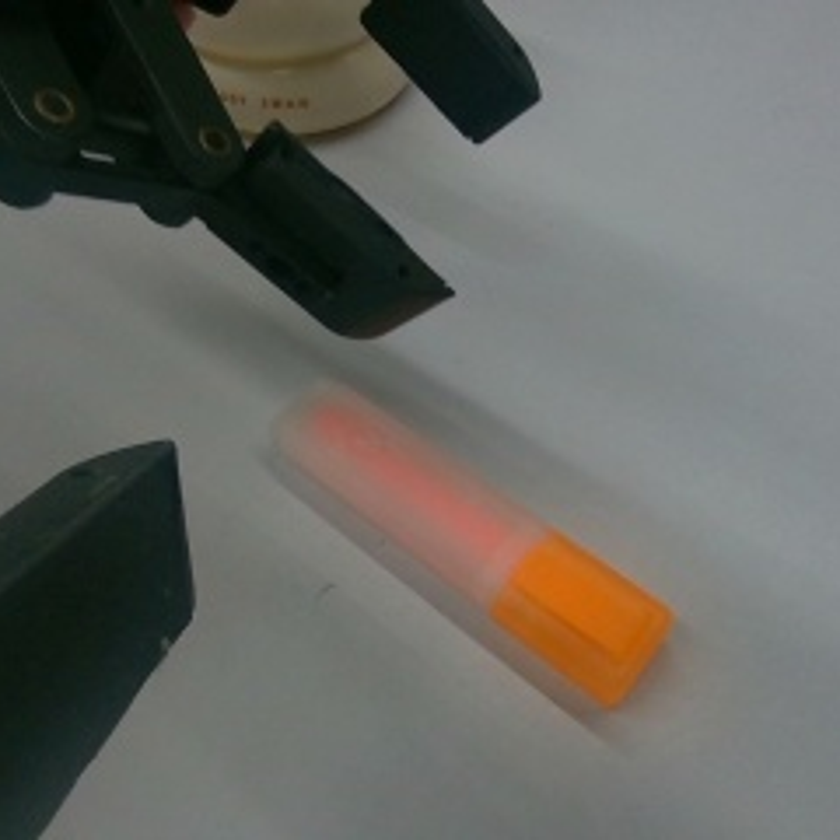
Would you mind estimating how wide the orange highlighter at pixel x=561, y=603 is?
25 mm
Depth to the orange highlighter at pixel x=561, y=603, please.
168 mm
